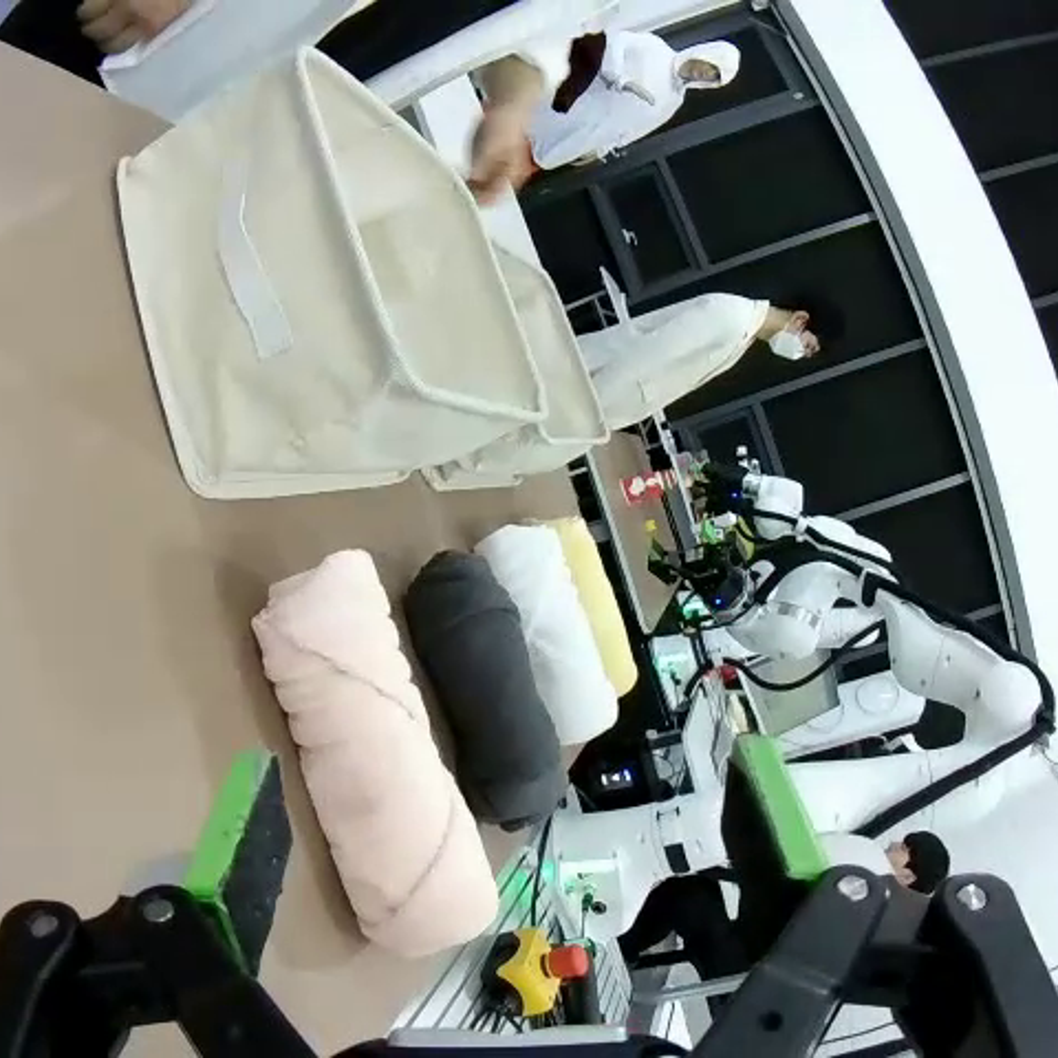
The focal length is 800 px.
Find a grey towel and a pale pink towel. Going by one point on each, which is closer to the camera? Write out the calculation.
Grey towel: at (463, 618), depth ≈ 55.3 cm
Pale pink towel: at (395, 816), depth ≈ 38.0 cm
Comparison: 38.0 < 55.3
Closer to the camera: pale pink towel
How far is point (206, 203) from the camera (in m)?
0.382
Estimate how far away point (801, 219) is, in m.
4.171
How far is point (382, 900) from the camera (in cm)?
38.1
